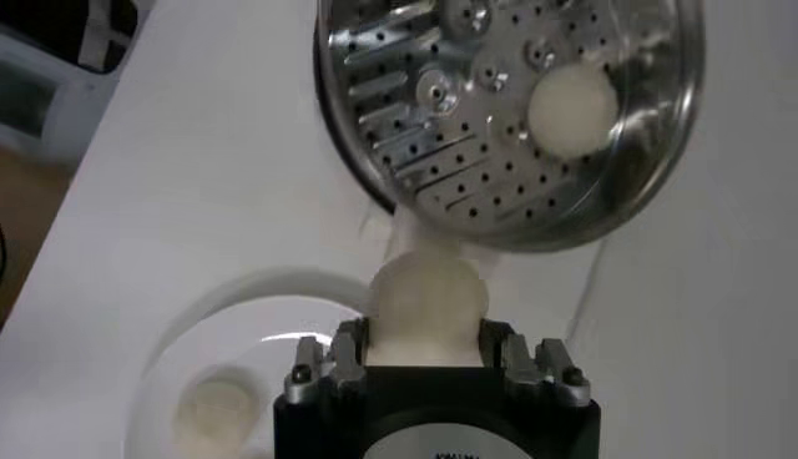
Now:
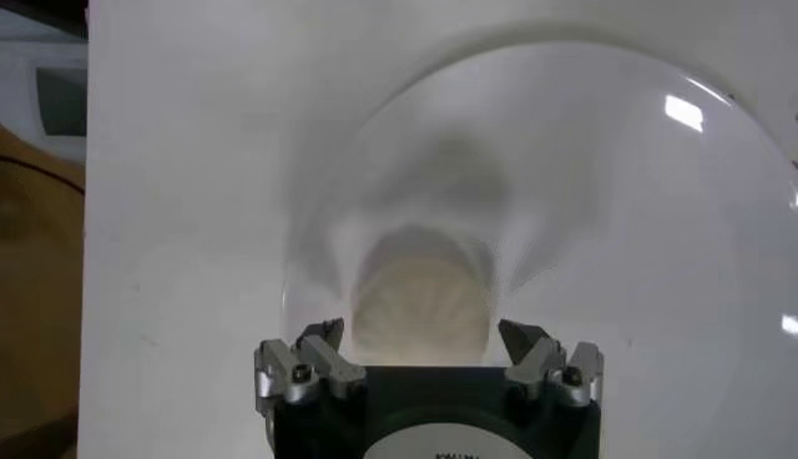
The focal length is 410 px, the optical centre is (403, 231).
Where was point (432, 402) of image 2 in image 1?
on the gripper
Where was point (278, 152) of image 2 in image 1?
[165, 297]
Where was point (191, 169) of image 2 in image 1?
[105, 291]
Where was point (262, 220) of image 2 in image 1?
[140, 333]
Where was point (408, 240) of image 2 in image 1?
[224, 369]
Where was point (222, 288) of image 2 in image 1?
[98, 367]
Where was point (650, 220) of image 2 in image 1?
hidden
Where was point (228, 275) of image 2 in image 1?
[105, 359]
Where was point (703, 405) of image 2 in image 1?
out of view
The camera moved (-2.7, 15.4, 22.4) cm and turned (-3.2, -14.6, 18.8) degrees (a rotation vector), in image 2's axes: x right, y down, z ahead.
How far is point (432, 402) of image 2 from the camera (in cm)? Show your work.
Match in image 1: it moves with the camera, so can't triangulate
Estimated depth ≈ 14.2 cm
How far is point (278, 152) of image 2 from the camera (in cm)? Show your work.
Match in image 1: (165, 297)
Lens distortion: small
Corrected for the turn = (165, 297) rotated by (3.2, 14.6, -18.8) degrees = (315, 318)
Shift in y = 318 - 152 = 166 px
Pixels from centre = 318 - 231 = 87 px
Depth = (focal length × move down - pixels from centre × move ahead) / shift = (410 × 15.4 - 87 × 22.4) / 166 = (6314 - 1948.8) / 166 = 4365.2 / 166 = 26.3 cm
